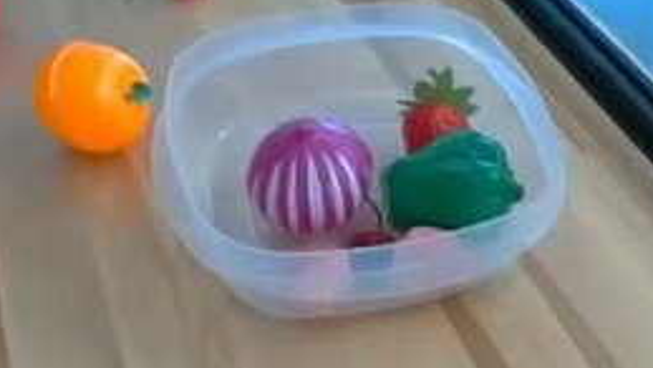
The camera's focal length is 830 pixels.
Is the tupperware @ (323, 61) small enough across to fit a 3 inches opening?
No.

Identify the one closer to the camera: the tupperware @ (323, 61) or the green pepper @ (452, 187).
The green pepper.

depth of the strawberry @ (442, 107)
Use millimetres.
386 millimetres.

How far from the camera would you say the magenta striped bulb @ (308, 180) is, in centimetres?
34.9 centimetres.

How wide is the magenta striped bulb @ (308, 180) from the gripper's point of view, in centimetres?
5.3 centimetres.

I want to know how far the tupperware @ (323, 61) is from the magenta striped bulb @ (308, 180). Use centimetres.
11.3 centimetres.

